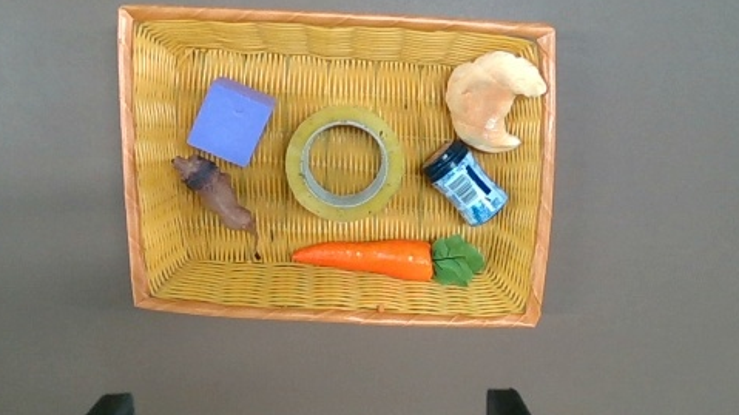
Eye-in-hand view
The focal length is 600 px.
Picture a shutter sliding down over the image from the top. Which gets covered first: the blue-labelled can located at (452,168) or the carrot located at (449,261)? the blue-labelled can
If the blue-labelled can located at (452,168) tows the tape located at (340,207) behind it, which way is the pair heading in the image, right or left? right
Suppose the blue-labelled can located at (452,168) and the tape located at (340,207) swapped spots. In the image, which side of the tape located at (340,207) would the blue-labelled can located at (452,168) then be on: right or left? left
